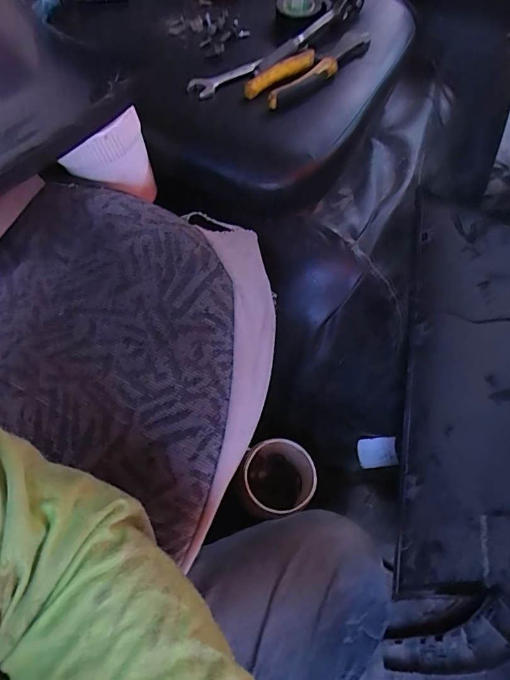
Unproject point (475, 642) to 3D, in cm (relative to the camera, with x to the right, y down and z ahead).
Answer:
(29.5, 40.5, 56.3)

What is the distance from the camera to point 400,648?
1.852ft

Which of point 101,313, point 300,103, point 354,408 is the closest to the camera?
point 101,313

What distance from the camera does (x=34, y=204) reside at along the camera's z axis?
0.380 metres

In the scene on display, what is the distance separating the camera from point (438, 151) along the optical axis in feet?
2.029

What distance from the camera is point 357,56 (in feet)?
1.631

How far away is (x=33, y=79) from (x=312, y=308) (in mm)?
365

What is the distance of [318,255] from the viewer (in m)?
0.505

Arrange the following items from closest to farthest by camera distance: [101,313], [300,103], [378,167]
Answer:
[101,313] → [300,103] → [378,167]

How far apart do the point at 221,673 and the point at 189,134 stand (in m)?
0.460

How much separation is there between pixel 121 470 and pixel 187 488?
4.9cm

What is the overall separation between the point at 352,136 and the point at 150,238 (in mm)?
261

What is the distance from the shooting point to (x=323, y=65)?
46.4 cm

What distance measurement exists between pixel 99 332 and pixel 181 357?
0.070 meters

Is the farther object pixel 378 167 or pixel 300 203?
pixel 378 167

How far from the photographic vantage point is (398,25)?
55.3 centimetres

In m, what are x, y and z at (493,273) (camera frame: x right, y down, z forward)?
(0.361, -0.101, 0.638)

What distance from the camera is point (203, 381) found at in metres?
0.323

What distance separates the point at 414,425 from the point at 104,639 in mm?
445

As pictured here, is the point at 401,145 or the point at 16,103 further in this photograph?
the point at 401,145

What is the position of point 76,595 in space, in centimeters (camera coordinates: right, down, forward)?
(-8.2, 11.8, 19.4)

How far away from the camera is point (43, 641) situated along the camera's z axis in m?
0.191

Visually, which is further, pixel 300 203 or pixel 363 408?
pixel 363 408
